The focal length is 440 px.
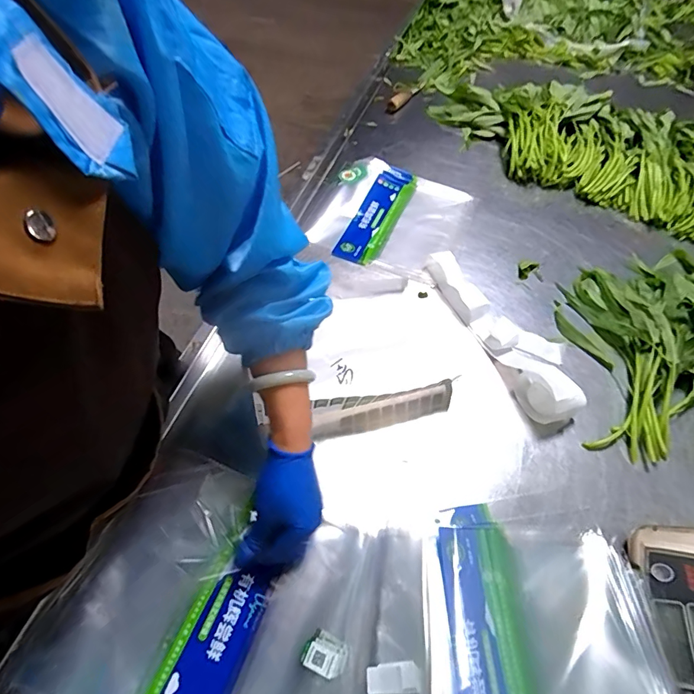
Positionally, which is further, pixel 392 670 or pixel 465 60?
pixel 465 60

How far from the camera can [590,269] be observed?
784 millimetres

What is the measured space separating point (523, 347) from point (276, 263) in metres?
0.444

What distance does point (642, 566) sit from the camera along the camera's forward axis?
0.474 meters

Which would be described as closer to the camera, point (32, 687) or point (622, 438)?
point (32, 687)

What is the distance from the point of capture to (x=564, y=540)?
0.513 metres

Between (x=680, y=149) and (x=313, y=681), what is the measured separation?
1.141 m

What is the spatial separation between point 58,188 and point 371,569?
46.1 centimetres

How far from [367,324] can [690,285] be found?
54.6cm

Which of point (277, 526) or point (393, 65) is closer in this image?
point (277, 526)

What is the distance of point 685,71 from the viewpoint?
1.191 metres

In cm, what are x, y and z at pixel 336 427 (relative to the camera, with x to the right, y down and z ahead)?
(-1.5, 11.3, 61.0)

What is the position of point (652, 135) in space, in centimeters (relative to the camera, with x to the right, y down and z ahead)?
(62.8, -43.4, 89.6)

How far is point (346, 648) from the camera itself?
1.436 feet

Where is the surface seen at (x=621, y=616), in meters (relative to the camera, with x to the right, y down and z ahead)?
(0.287, 0.282, 0.456)

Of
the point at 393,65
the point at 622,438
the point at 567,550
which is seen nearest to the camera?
the point at 567,550

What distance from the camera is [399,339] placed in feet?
2.210

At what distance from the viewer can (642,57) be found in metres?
1.244

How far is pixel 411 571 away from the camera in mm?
454

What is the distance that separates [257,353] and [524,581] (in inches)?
15.00

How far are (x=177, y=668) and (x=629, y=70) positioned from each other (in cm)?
167.3

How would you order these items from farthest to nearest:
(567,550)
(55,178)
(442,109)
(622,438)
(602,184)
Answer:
(442,109) → (602,184) → (622,438) → (567,550) → (55,178)

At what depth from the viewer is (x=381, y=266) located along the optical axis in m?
0.760
